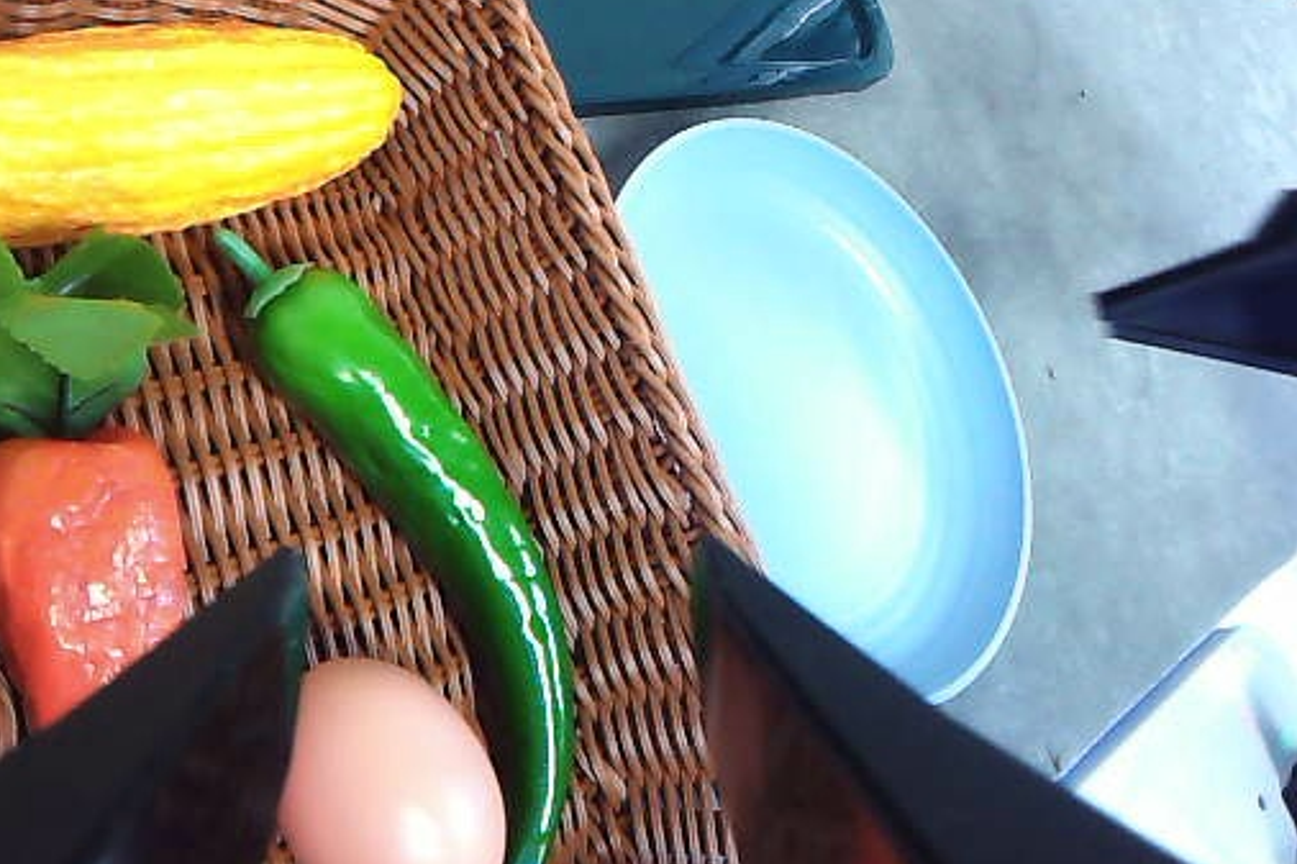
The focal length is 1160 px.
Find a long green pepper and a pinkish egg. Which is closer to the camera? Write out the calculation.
Long green pepper: at (324, 339), depth: about 27.3 cm
Pinkish egg: at (393, 806), depth: about 23.7 cm
Depths: 23.7 < 27.3
Closer to the camera: pinkish egg
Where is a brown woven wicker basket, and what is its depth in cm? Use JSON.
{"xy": [478, 224], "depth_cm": 32.2}
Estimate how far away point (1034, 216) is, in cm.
55.5
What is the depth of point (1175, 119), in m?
0.680
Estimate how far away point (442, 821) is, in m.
0.240
